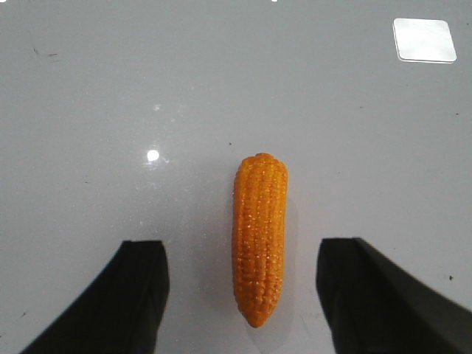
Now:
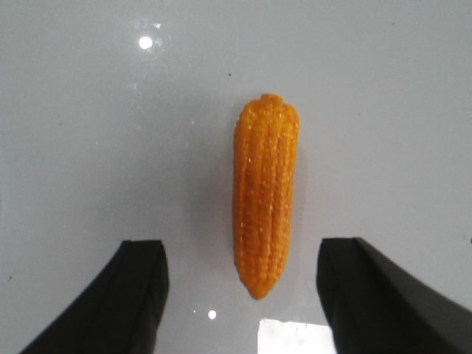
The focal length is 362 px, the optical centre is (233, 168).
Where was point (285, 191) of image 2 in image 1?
[277, 225]
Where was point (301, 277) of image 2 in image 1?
[295, 314]
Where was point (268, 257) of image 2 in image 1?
[263, 281]
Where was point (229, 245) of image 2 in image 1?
[229, 284]
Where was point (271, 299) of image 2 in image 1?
[268, 335]
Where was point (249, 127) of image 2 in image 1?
[246, 176]
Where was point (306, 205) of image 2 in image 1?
[297, 248]
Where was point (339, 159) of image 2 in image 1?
[323, 210]
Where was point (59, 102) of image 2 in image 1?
[88, 164]
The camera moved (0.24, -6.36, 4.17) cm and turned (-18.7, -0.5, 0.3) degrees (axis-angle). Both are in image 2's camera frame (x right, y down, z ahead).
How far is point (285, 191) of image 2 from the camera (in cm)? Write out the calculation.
Same point in image 1: (277, 225)
Lens distortion: small
Without the rotation = (277, 225) rotated by (18.7, 0.5, -0.3) degrees = (280, 106)
Shift in y = 106 − 191 = -85 px
Pixels from centre = 106 − 168 = -62 px
Depth = (focal length × move down − pixels from centre × move ahead) ÷ shift = (362 × (-6.36) − (-62) × 4.17) ÷ (-85) = (-2302.32 − (-258.54)) ÷ (-85) = -2043.78 ÷ (-85) = 24.0 cm
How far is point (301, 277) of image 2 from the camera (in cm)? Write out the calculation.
Same point in image 1: (295, 314)
Lens distortion: small
Without the rotation = (295, 314) rotated by (18.7, 0.5, -0.3) degrees = (294, 188)
Shift in y = 188 − 277 = -89 px
Pixels from centre = 188 − 168 = 20 px
Depth = (focal length × move down − pixels from centre × move ahead) ÷ shift = (362 × (-6.36) − 20 × 4.17) ÷ (-89) = (-2302.32 − 83.4) ÷ (-89) = -2385.72 ÷ (-89) = 26.8 cm
